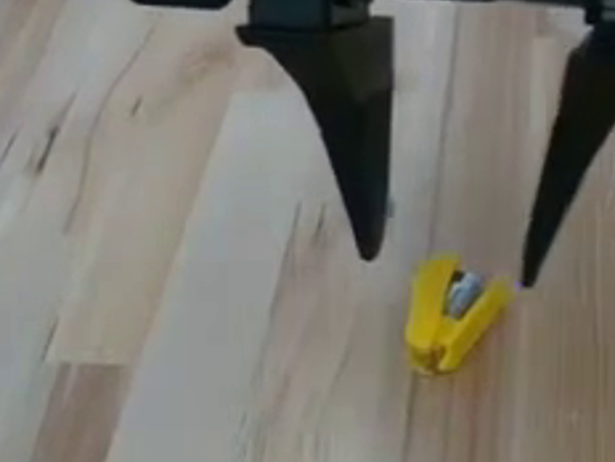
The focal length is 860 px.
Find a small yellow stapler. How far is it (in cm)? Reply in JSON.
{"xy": [457, 301], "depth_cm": 27.8}
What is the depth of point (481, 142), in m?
0.341
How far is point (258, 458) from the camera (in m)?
0.276
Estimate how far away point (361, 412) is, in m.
0.279
